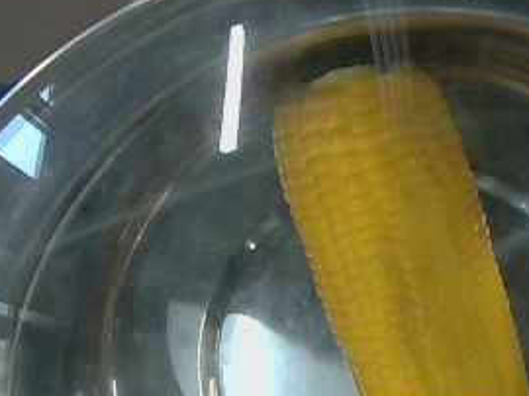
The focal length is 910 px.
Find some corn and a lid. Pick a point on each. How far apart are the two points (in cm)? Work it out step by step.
Corn: pixel (379, 185), depth ≈ 23.5 cm
Lid: pixel (96, 367), depth ≈ 24.4 cm
Offset across the image ≈ 9.0 cm
Depth offset = 24.4 − 23.5 = 0.9 cm
Total distance = √(offset across the image² + depth offset²) = √(9.0² + 0.9²) = 9.0 cm
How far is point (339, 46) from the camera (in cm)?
21.9
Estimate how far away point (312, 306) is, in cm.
29.9
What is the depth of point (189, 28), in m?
0.197
